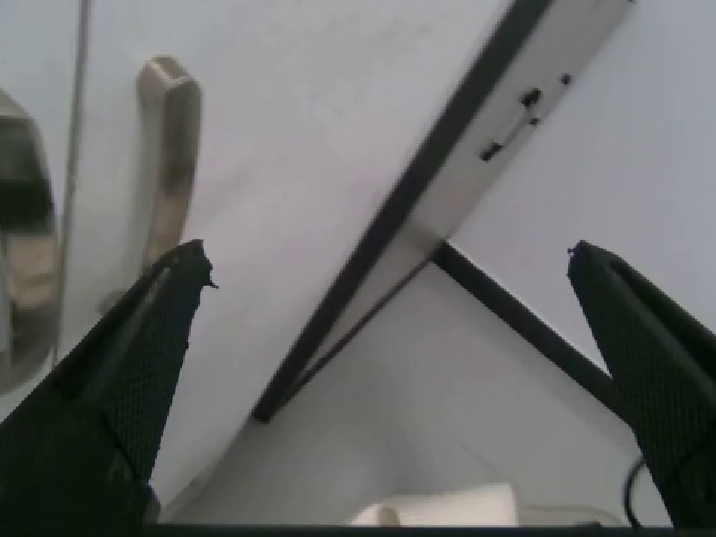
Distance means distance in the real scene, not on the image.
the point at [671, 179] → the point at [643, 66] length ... 20.0 cm
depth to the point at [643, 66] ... 81.0 cm
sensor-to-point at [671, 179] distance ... 85.5 cm
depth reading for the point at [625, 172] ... 88.5 cm
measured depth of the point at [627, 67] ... 81.5 cm
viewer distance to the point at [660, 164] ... 86.0 cm
